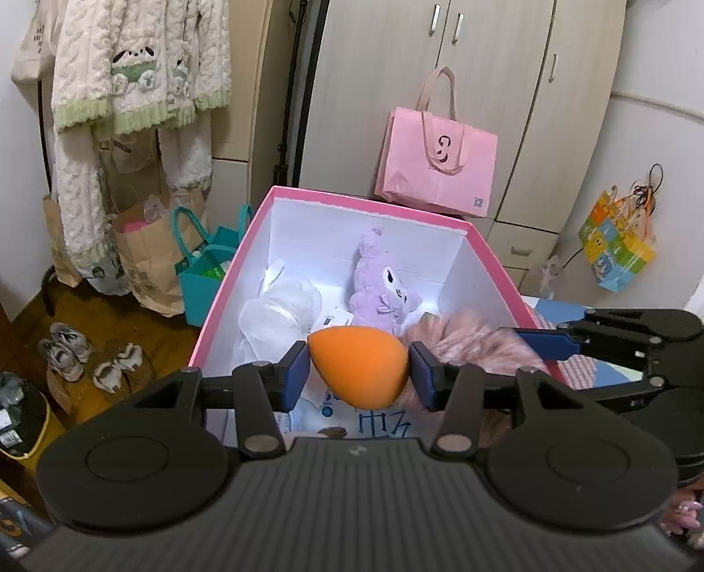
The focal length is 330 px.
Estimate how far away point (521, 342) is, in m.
0.158
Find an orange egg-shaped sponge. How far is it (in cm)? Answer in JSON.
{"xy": [360, 362], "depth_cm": 13.6}
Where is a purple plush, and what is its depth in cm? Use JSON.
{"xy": [379, 302], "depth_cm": 28.5}
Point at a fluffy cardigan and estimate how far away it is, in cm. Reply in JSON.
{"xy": [135, 64], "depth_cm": 46.0}
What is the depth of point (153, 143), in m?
0.897
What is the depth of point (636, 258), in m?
0.671
